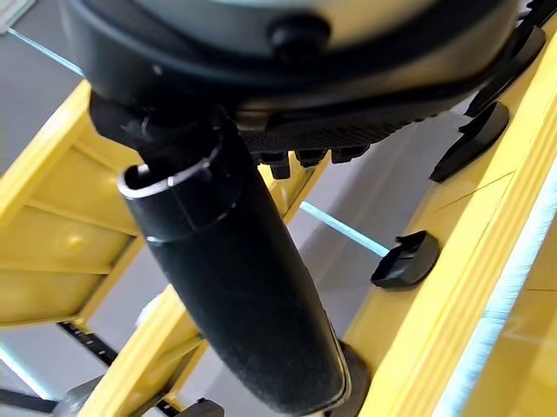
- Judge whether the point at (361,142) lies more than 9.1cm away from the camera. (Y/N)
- N
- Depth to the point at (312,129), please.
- The depth is 6.1cm.
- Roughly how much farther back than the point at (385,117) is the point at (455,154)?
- 60.7cm.
